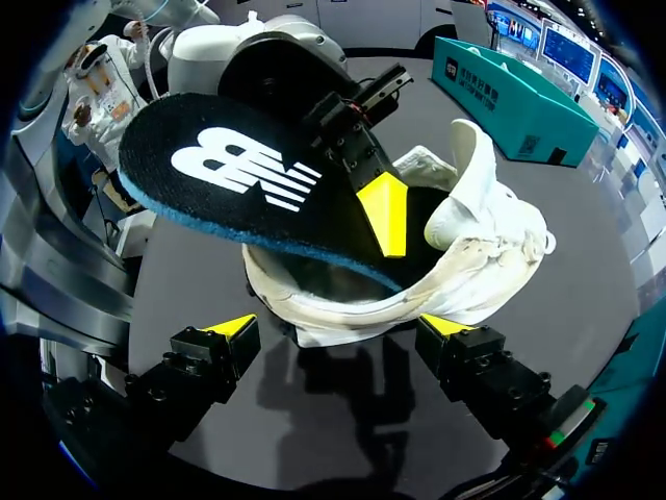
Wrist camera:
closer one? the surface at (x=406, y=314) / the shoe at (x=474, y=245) I'd say the shoe at (x=474, y=245).
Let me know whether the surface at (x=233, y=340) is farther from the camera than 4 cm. Yes.
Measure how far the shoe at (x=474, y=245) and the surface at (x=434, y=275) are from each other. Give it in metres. Estimated: 0.025 m.
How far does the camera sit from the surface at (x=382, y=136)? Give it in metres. Looks like 0.317 m.
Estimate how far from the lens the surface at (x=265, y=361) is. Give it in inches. Estimated at 6.9 in.
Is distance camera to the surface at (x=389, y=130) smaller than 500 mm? Yes.
